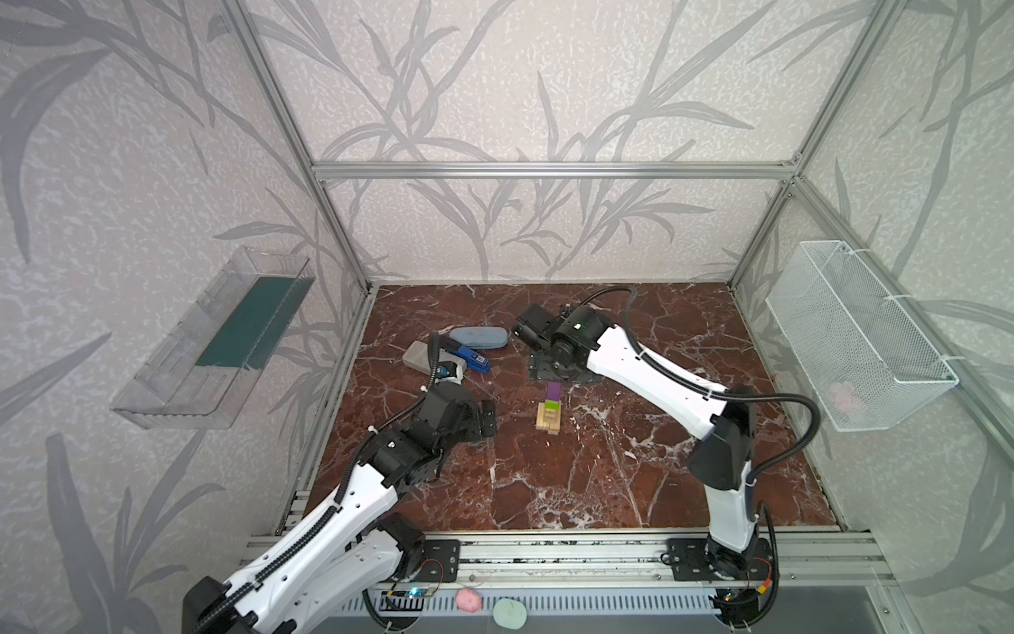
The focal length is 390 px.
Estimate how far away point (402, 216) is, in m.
1.09
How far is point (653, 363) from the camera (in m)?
0.52
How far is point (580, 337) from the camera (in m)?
0.55
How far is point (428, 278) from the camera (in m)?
1.28
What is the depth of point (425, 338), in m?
1.11
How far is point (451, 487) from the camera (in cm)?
84.6
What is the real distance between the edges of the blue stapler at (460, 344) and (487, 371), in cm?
10.3
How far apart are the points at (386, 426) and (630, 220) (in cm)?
85.6
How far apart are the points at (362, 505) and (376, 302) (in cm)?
82.1
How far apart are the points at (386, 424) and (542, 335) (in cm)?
26.8
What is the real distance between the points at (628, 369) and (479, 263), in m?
0.80
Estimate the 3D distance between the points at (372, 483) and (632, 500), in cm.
56.2
